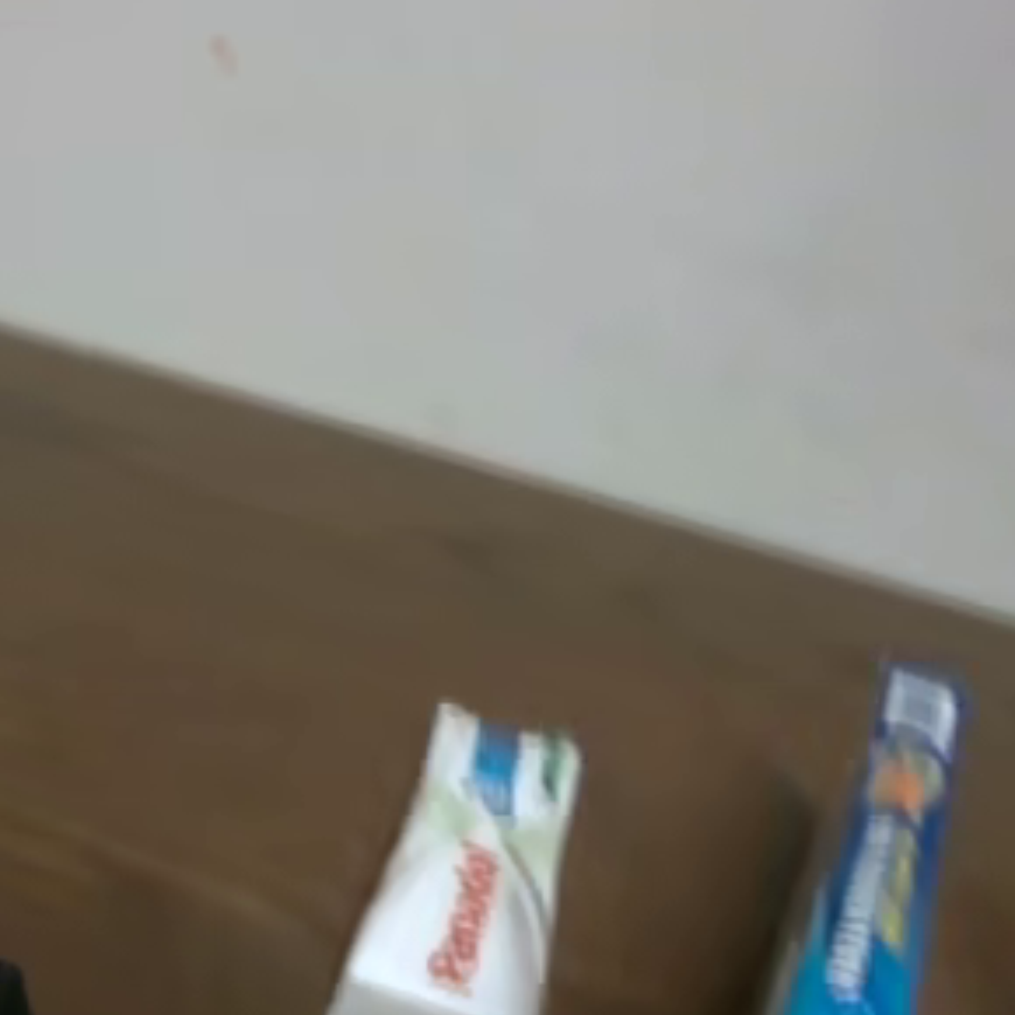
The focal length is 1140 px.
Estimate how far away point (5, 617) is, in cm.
40.1
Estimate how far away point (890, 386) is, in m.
0.603
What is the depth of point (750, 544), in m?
0.642
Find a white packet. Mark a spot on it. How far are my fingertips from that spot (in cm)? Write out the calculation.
Where the fingertips would meet: pixel (536, 1010), depth ≈ 9.5 cm
White packet: pixel (442, 988), depth ≈ 28.2 cm
Ahead = object depth − fingertip depth = 28.2 − 9.5 = 18.7 cm
Right of the fingertips ≈ -2.5 cm
Down from the fingertips ≈ 6.1 cm
Distance = √(ahead² + right² + down²) = √(18.7² + (-2.5)² + 6.1²) = 19.8 cm
